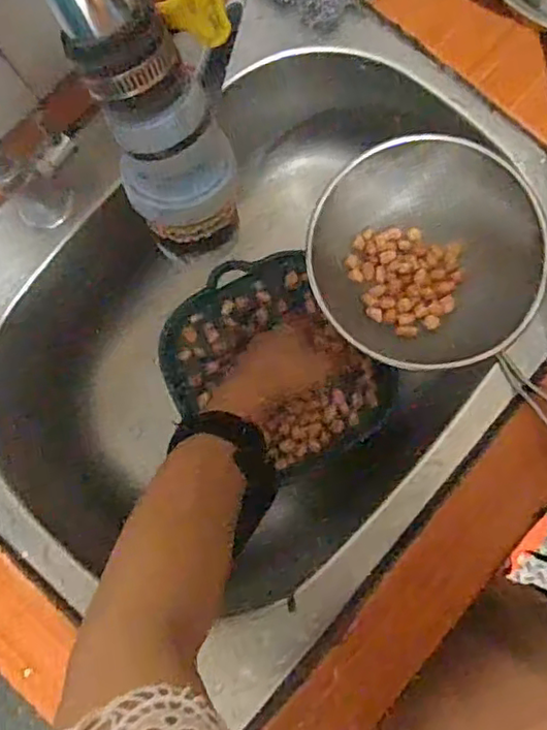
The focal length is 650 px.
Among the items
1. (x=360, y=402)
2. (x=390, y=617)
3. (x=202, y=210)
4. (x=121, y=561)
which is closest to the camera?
(x=202, y=210)

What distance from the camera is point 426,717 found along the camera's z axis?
478 mm

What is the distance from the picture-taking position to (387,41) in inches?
18.90

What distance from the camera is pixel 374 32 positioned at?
0.480 m

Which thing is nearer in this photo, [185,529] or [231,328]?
[185,529]

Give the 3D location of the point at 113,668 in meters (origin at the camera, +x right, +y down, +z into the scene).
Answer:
(-0.073, 0.138, 0.320)

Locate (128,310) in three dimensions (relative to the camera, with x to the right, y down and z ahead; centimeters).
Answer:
(-13.5, -5.3, 61.2)

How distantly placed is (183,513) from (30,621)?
169mm

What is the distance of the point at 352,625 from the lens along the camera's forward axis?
17.70 inches

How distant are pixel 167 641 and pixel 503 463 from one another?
253 millimetres

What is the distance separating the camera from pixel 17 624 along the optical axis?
0.450m

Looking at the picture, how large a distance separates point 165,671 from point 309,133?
453 mm

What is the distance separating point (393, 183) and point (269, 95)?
16.6 centimetres

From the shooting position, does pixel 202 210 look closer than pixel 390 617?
Yes

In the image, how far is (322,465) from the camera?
0.557 metres

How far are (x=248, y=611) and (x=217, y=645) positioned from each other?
0.091 ft

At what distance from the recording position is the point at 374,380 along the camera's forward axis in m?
0.559

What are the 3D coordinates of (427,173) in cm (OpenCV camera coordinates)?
(12.0, -14.8, 48.1)

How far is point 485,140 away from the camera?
0.474 metres

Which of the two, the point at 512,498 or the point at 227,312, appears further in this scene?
the point at 227,312

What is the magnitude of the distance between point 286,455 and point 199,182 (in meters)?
0.353

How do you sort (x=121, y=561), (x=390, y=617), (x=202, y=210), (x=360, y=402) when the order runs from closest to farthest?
(x=202, y=210) < (x=121, y=561) < (x=390, y=617) < (x=360, y=402)

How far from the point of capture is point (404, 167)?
480 millimetres
